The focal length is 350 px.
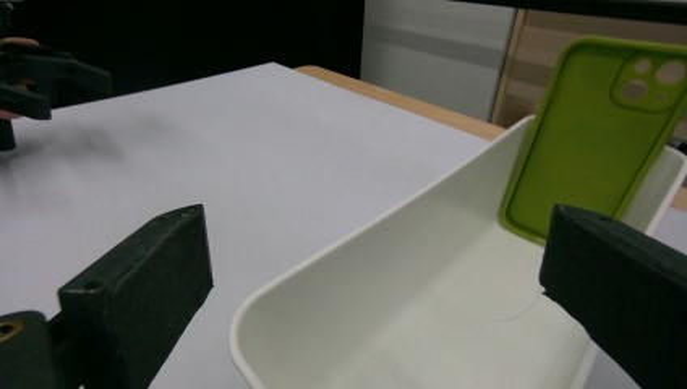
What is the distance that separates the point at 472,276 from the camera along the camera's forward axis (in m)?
0.26

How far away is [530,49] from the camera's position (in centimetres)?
132.1

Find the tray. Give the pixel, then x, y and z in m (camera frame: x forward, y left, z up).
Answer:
(341, 284), at (0.167, 0.001, -0.043)

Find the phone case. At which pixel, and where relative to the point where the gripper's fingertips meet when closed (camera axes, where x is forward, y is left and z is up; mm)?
(592,136), offset (131, -165, 46)

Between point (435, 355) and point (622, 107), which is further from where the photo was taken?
point (622, 107)

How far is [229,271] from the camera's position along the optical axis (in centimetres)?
26.5

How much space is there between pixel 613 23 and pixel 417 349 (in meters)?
1.37

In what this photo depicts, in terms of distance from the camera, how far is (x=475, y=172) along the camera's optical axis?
0.744ft

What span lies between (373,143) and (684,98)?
0.919 feet

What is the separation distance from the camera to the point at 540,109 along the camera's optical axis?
25.4cm

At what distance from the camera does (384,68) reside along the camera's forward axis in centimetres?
180.8

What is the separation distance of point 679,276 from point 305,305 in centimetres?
12.3

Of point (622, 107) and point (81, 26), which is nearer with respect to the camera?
point (622, 107)

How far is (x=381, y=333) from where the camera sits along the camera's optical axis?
0.22 m

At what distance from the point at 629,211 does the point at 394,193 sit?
0.597 ft

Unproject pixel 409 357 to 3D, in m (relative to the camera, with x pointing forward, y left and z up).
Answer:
(0.206, -0.039, -0.096)

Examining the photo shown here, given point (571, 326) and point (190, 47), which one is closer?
point (571, 326)

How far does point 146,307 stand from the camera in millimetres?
64

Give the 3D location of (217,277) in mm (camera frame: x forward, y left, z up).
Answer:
(259, 92, -62)
